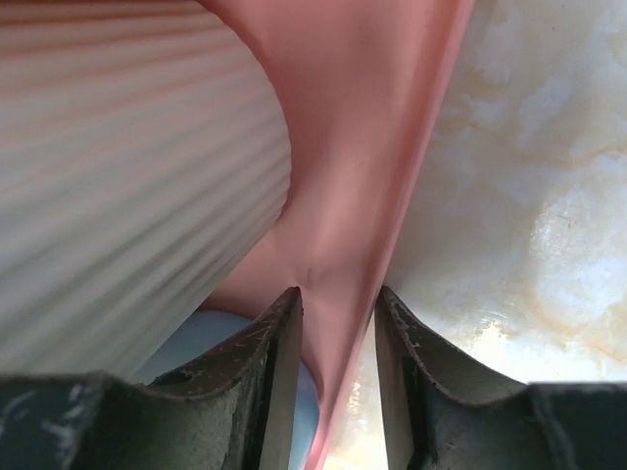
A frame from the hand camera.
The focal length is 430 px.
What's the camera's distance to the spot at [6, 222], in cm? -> 6.6
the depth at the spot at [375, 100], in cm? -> 12.0
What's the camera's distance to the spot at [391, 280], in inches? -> 5.7
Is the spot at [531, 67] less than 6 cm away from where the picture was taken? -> No
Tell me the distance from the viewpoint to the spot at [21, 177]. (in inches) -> 2.7
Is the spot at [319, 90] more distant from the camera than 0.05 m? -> Yes
